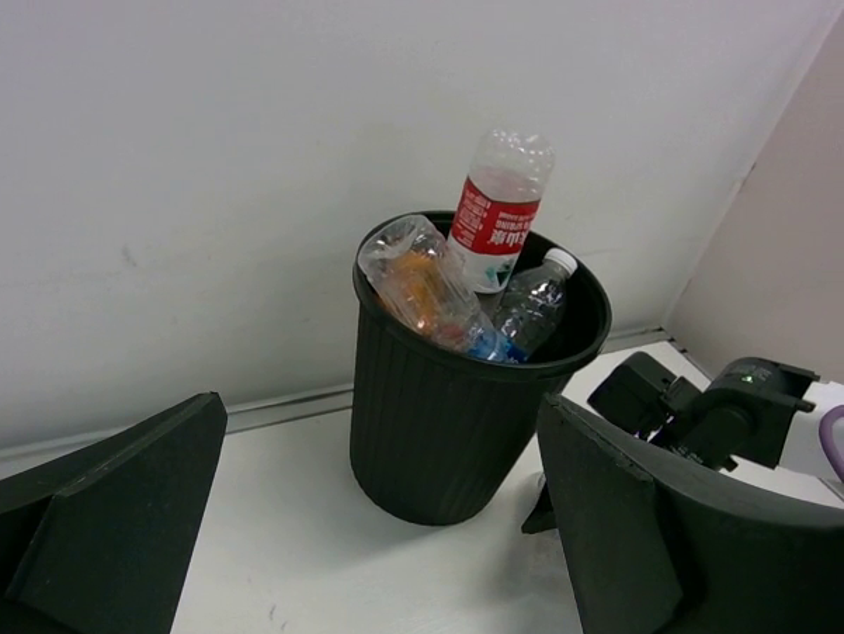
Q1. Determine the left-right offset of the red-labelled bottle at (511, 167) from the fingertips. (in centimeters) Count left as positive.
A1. -9.4

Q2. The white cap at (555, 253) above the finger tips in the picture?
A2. yes

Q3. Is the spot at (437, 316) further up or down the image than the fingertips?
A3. up

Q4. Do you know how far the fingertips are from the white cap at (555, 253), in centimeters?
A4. 43.1

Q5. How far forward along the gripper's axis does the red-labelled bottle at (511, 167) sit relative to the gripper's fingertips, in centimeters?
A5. 28.4

